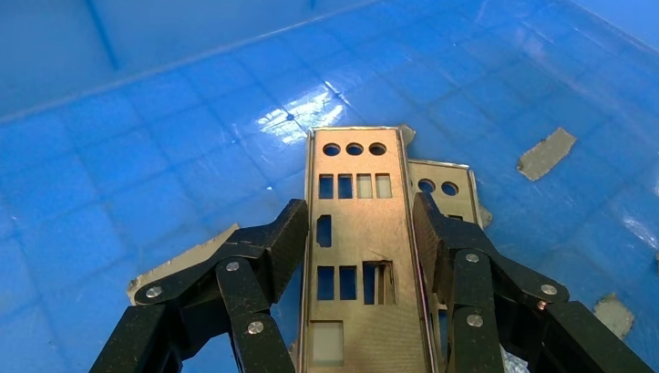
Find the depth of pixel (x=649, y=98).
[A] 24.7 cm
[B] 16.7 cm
A
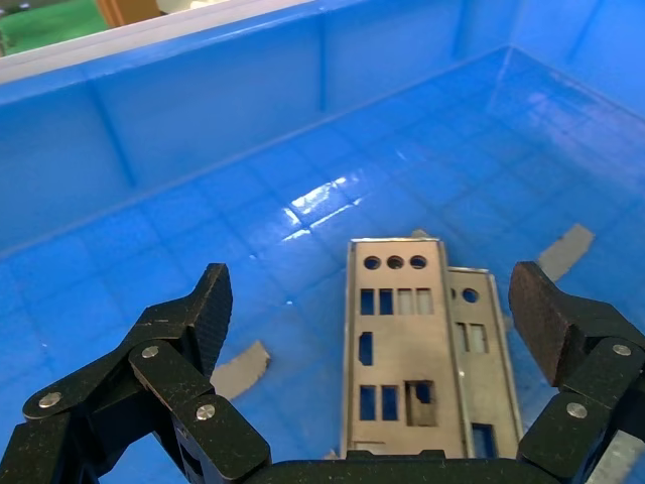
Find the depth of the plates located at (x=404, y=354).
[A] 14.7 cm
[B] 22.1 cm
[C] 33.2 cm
B
